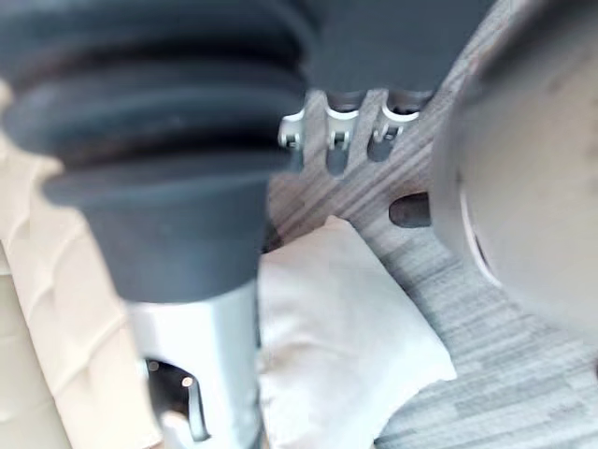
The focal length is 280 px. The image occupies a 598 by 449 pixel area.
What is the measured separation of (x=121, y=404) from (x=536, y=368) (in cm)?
72.7

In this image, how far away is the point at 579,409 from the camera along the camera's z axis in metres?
0.449

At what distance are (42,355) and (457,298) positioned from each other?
979 mm

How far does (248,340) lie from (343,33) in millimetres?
79

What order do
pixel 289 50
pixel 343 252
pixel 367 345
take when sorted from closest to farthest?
pixel 289 50, pixel 367 345, pixel 343 252

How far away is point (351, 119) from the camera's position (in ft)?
0.506

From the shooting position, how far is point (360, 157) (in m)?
0.624

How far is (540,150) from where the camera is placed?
0.113 meters

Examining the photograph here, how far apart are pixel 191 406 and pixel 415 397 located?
25.44 inches

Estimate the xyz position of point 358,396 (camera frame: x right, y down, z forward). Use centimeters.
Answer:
(9.8, 23.5, 41.4)

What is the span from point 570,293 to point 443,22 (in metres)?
0.131

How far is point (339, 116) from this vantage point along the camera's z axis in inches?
5.94

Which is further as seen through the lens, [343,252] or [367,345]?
[343,252]

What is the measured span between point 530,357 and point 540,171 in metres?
0.541

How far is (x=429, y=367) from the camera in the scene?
0.527m

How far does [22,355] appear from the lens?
746mm

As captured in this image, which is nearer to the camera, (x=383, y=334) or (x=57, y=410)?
(x=383, y=334)

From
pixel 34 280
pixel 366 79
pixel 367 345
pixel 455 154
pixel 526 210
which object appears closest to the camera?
pixel 366 79

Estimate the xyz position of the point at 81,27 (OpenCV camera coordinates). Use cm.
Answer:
(-2.9, -2.8, 3.7)

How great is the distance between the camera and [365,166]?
61.9cm

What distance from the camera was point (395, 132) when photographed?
6.36 inches

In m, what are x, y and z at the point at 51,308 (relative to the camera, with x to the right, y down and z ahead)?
(-0.561, 0.166, 0.647)

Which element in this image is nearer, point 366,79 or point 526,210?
point 366,79
